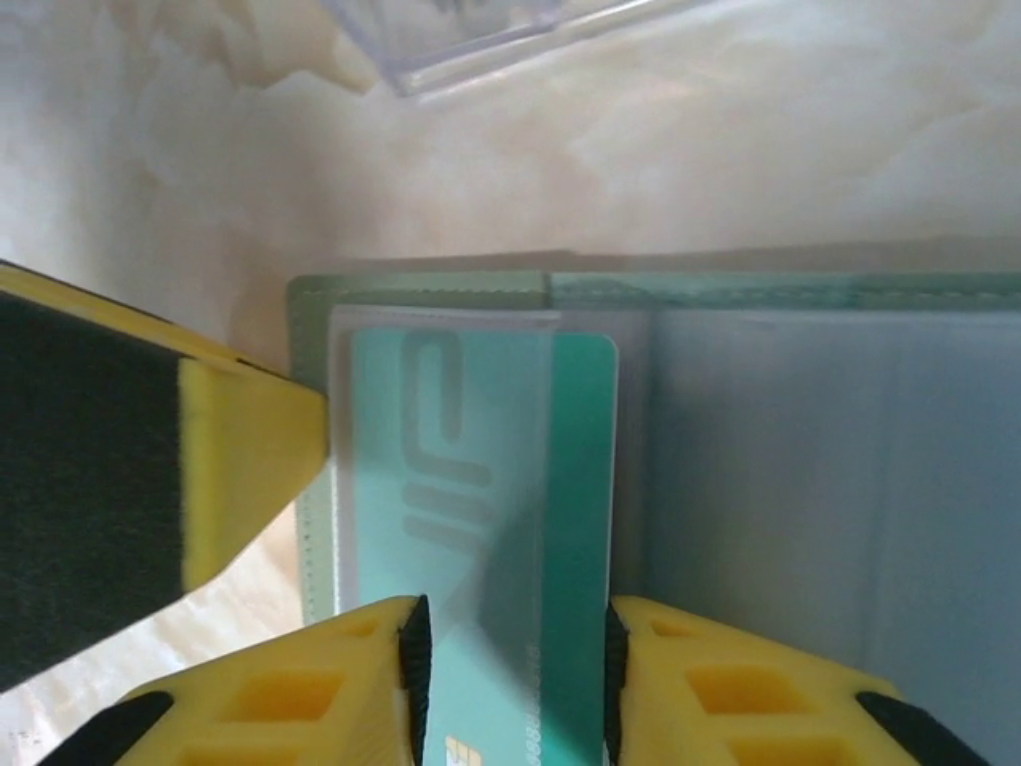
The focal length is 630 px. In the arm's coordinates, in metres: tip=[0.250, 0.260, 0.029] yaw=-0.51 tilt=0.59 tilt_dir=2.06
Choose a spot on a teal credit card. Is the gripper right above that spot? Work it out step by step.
Teal credit card: pixel (480, 474)
Where the gripper would land: (525, 617)
Gap right in the image ≈ -0.008 m
Gap up in the image ≈ 0.021 m
Image right, in the arm's axes = (cos(yaw), sin(yaw)) = (cos(-0.51), sin(-0.51)) = (0.873, -0.488)
Image up, in the arm's axes = (-sin(yaw), cos(yaw)) = (0.488, 0.873)
Move = gap right × image right + gap up × image up = -0.008 × (0.873, -0.488) + 0.021 × (0.488, 0.873) = (0.003, 0.022) m
New position = tip + move = (0.250, 0.260) + (0.003, 0.022) = (0.253, 0.282) m
Length of the move = √(0.003² + 0.022²) = 0.022 m
Lined up (within 0.02 m)? 0.022 ≥ 0.02, so no
